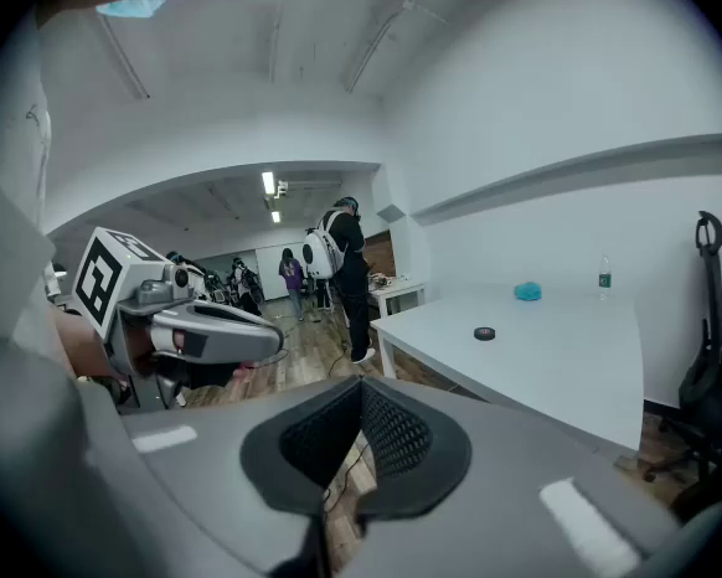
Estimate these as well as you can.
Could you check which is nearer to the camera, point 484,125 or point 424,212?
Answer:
point 484,125
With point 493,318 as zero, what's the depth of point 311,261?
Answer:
2.8 feet
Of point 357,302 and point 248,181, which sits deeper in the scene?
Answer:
point 248,181
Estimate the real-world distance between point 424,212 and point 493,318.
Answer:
4.8 feet
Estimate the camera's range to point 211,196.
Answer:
12.4 feet
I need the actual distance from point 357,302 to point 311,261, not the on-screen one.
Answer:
1.8 feet
